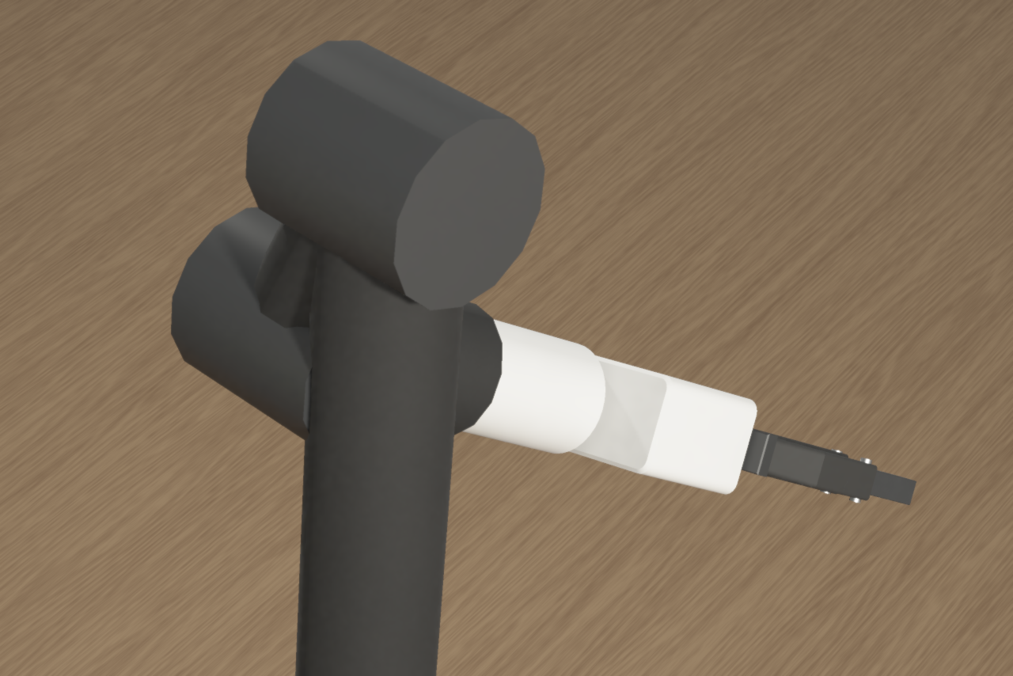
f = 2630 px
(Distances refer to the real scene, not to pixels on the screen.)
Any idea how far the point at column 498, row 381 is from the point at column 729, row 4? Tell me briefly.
roughly 2.44 metres

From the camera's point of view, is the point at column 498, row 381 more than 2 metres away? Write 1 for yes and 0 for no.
0

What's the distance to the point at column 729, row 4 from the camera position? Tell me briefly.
It's about 3.31 metres away.

